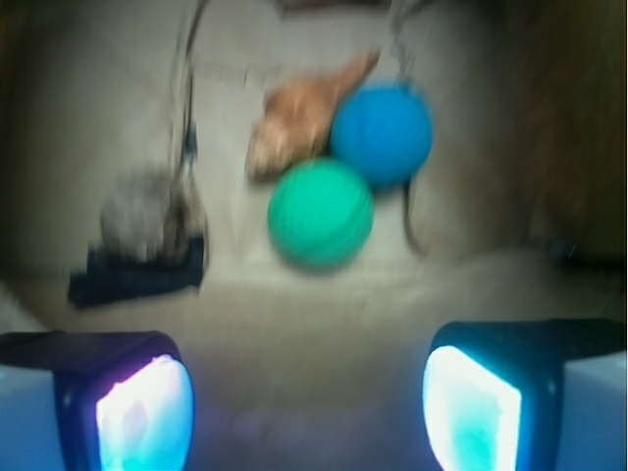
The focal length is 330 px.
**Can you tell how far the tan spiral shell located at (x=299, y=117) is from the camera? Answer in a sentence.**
It's about 0.119 metres away.

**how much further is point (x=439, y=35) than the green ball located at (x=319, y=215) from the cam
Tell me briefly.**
Around 0.039 metres, I think.

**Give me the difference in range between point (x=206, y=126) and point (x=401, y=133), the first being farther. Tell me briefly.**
0.024 metres more distance.

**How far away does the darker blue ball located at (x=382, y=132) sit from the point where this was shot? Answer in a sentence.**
It's 0.115 metres away.

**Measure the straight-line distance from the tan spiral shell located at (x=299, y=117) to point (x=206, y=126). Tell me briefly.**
Just about 0.045 metres.

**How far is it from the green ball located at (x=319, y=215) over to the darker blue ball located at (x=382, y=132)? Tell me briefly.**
Just about 0.038 metres.

